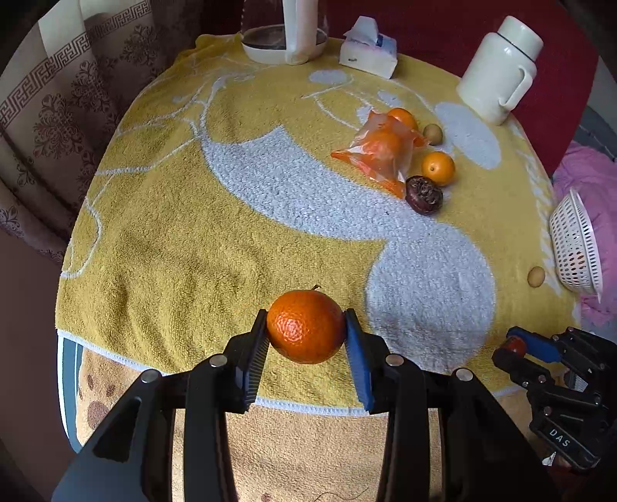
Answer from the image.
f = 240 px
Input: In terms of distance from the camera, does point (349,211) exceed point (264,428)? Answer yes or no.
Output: Yes
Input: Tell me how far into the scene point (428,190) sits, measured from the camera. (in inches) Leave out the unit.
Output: 7.7
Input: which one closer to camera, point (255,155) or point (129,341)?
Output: point (129,341)
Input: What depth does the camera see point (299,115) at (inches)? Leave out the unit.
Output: 9.7
